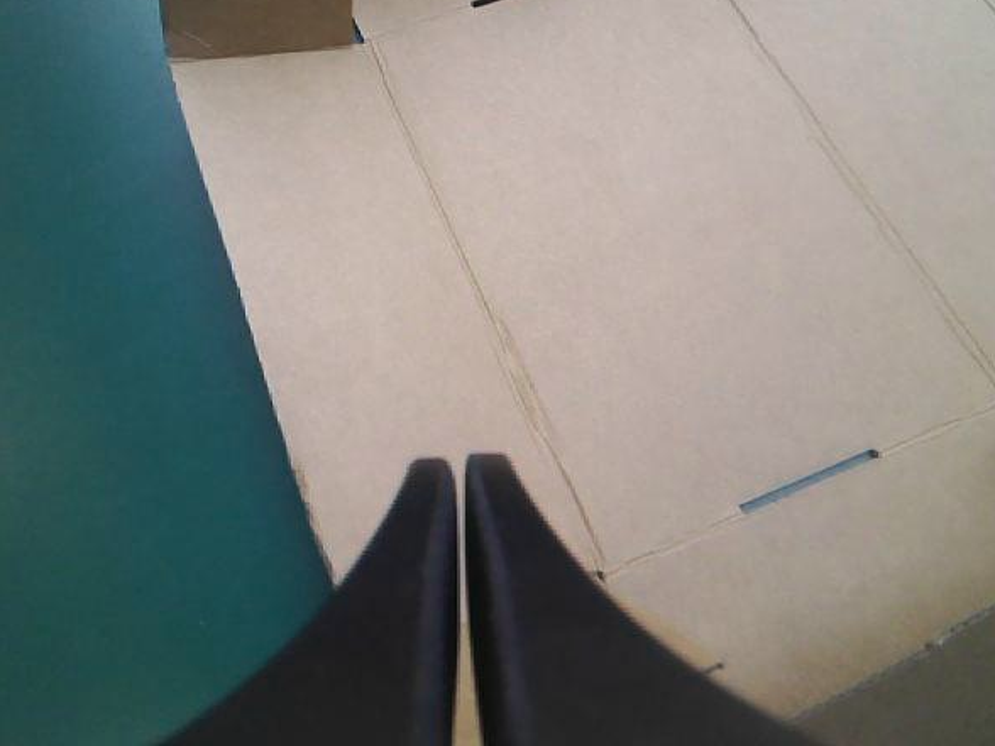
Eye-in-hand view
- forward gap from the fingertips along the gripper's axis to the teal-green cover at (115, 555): 18 cm.
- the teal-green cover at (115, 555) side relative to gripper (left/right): Left.
